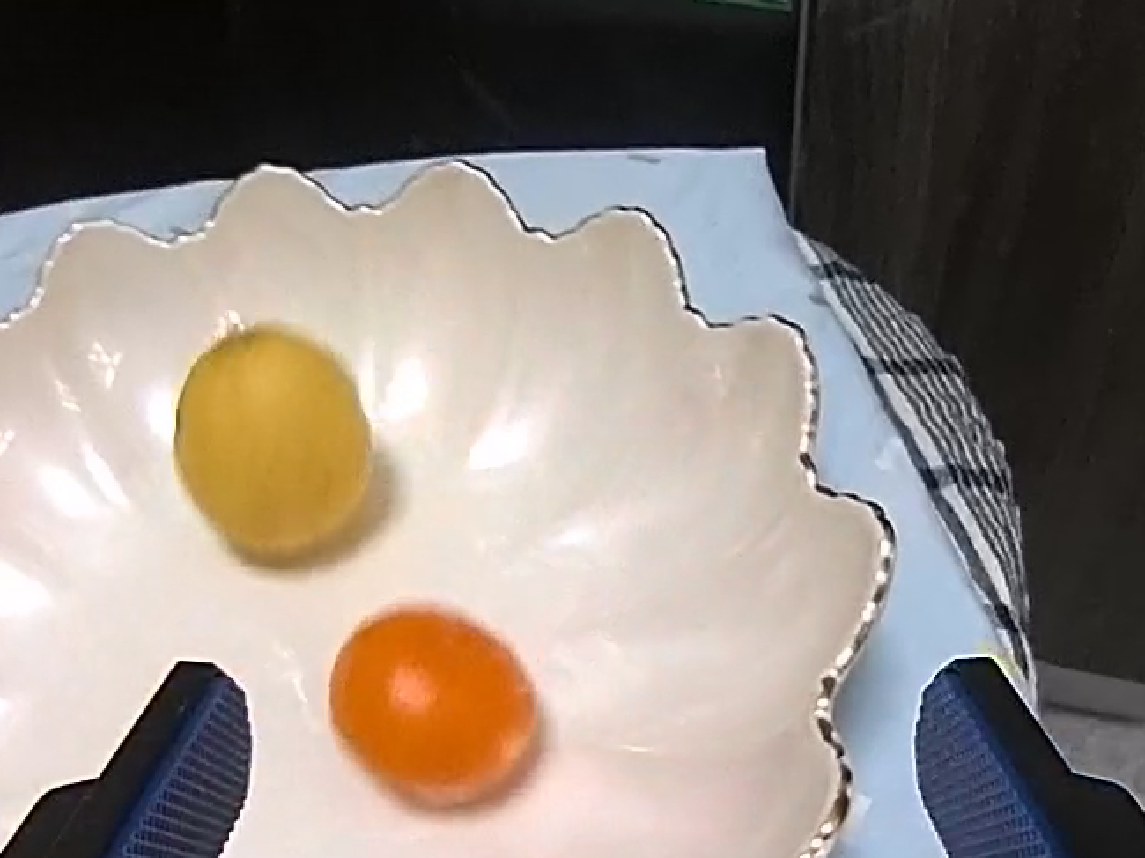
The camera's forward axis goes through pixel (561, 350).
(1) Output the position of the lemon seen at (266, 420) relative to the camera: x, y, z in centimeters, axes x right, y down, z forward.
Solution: (-7.9, 0.9, 26.3)
